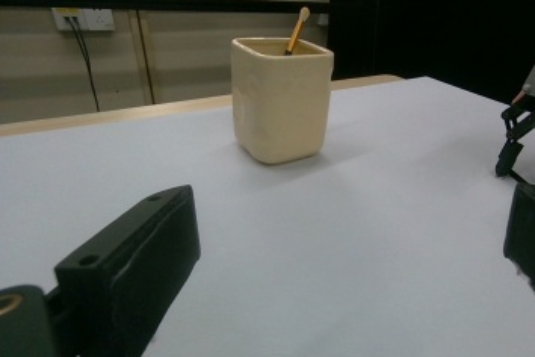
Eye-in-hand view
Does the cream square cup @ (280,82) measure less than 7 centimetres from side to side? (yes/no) no
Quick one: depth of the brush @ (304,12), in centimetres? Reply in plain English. From the viewpoint of this photo, the brush @ (304,12) is 34.4 centimetres away.
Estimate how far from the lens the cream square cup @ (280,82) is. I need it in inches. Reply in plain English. Measured from the camera, the cream square cup @ (280,82) is 11.1 inches away.
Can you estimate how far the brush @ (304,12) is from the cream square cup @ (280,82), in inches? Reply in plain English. The distance separating the cream square cup @ (280,82) and the brush @ (304,12) is roughly 4.4 inches.
